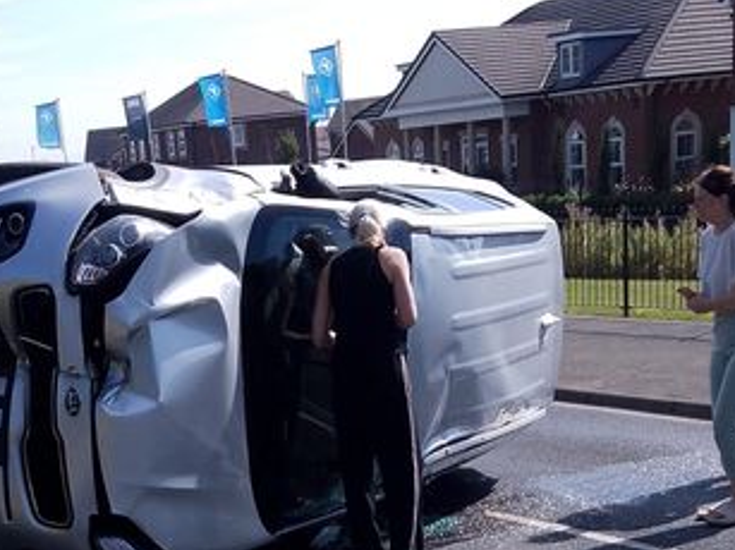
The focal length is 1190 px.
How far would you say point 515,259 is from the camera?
23.4 feet

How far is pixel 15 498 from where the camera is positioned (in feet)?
17.3

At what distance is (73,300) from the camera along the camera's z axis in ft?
16.4

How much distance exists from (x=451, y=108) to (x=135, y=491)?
4516 centimetres

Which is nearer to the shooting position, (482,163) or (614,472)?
(614,472)

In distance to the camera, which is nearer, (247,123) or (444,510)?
(444,510)

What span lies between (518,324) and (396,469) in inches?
69.0

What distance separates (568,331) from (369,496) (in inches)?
373

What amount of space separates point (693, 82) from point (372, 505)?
3842 cm

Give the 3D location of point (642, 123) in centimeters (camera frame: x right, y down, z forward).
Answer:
(928, -513, 4242)

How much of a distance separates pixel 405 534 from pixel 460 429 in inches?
42.5

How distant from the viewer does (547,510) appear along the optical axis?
23.3 ft

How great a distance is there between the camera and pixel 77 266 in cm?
501

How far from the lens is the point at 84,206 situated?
5.17 meters

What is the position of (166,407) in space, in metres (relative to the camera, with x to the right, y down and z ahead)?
(-0.87, 0.57, 5.07)

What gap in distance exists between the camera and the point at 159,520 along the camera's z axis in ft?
17.1

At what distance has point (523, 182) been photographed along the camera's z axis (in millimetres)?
47748

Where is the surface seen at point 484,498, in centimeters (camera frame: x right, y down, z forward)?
(72, 138, 741)

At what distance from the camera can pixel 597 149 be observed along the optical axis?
146 ft

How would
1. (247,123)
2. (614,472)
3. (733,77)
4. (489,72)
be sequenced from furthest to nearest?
(247,123)
(489,72)
(733,77)
(614,472)

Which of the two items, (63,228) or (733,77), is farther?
(733,77)

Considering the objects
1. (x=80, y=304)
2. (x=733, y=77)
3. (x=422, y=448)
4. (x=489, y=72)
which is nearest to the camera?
(x=80, y=304)

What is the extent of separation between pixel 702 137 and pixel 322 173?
37245 millimetres
